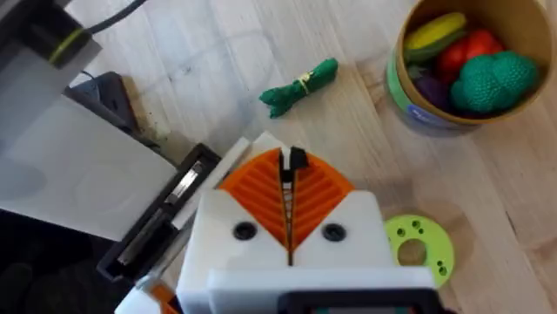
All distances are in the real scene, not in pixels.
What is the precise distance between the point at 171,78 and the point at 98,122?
11.43 inches

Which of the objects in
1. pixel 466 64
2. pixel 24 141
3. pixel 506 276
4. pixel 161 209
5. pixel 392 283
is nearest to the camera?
pixel 392 283

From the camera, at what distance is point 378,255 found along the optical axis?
0.124m

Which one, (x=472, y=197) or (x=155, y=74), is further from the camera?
(x=155, y=74)

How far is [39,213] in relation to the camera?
0.156m

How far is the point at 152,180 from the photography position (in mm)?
199

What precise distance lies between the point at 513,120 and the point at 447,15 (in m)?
0.160

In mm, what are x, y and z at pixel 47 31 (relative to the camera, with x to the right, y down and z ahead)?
(-92, -47, 125)

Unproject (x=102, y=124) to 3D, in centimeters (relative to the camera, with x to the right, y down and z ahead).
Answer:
(-9.3, -1.5, 16.4)

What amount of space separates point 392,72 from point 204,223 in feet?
0.964

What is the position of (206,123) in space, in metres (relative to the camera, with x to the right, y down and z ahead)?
(-0.100, -0.039, 0.422)

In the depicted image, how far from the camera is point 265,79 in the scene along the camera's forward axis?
0.424m

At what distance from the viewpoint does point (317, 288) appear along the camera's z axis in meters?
0.105

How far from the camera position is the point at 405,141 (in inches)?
15.77

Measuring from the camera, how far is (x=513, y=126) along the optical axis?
0.394m

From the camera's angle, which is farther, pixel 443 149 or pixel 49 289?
pixel 49 289

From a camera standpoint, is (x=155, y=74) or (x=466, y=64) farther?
(x=155, y=74)

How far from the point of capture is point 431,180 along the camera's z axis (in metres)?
0.393

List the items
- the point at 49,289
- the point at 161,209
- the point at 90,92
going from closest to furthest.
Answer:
the point at 161,209
the point at 90,92
the point at 49,289

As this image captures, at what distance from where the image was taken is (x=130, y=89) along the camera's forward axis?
1.431 feet

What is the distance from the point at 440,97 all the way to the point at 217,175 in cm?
26.0

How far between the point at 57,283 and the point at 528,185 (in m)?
1.637

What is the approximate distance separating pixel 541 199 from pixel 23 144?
49.3 cm
